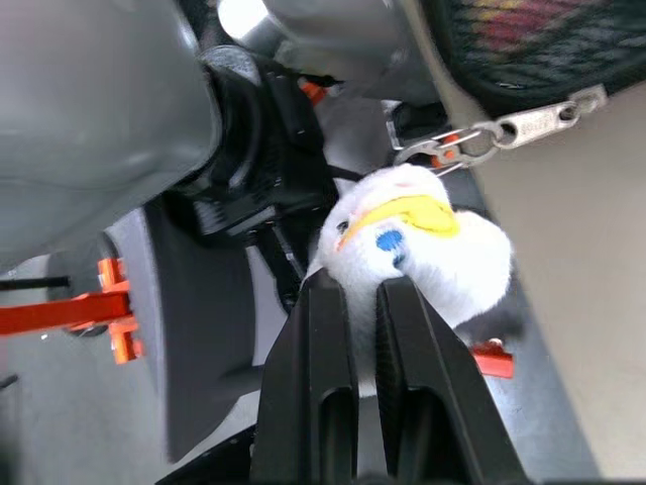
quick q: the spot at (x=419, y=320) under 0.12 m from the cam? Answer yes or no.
Yes.
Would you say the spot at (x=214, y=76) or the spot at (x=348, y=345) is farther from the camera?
The spot at (x=214, y=76).
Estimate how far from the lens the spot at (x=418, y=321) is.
Approximately 0.072 m.
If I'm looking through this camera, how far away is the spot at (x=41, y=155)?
Approximately 0.101 m.
